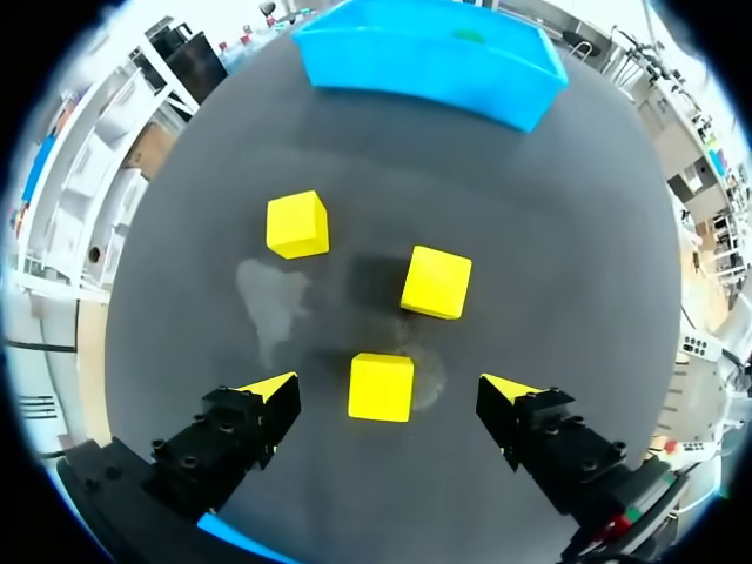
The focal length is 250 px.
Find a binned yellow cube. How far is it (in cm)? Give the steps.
Location: (437, 281)
Endpoints: (429, 314), (444, 253)
Apparent size = √((444 - 429)² + (314 - 253)²) = 63 px
Real size ≈ 3.1 cm
Depth = focal length · real size / apparent size = 250 · 3.1 / 63 = 12.3 cm
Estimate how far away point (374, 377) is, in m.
0.114
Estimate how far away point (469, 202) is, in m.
0.158
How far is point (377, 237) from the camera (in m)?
0.156
